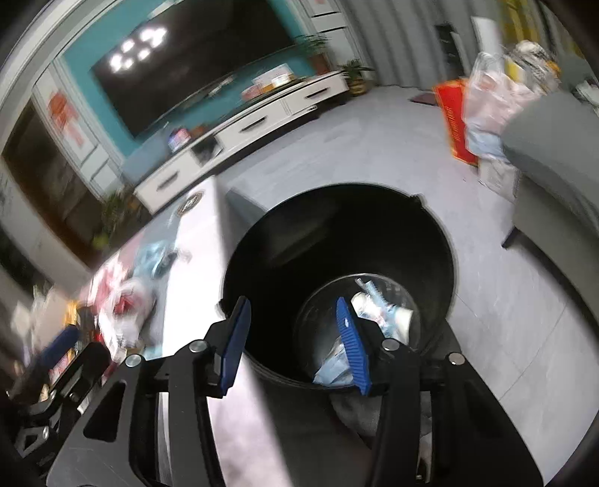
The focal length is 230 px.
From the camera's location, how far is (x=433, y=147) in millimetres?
929

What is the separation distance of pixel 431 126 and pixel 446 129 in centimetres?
10.5

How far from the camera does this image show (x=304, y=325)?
1.100ft

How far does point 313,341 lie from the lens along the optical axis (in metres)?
0.312

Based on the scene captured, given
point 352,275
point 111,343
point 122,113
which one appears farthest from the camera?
point 122,113

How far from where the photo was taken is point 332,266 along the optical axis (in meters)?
0.347

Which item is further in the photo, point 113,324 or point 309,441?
point 113,324

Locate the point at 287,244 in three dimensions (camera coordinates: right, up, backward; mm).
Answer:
(-15, -1, -296)

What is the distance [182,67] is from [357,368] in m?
2.161

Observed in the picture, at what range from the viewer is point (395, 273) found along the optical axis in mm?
322

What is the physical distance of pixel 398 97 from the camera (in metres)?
1.555

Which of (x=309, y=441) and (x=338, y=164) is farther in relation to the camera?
(x=338, y=164)

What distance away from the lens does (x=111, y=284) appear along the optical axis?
1.070ft

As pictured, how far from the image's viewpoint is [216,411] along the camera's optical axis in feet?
0.488

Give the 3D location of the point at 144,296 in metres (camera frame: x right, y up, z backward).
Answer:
(-0.216, -0.074, -0.265)

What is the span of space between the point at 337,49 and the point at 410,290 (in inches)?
94.46

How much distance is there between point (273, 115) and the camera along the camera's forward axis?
1637 mm

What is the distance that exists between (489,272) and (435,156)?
0.628 metres

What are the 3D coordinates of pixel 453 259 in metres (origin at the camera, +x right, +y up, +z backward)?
(0.119, -0.012, -0.150)

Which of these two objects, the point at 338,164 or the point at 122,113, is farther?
the point at 122,113

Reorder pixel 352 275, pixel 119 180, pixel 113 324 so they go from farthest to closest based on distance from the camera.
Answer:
pixel 119 180 → pixel 352 275 → pixel 113 324

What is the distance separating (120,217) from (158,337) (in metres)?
2.055

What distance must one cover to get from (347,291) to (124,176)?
6.638ft
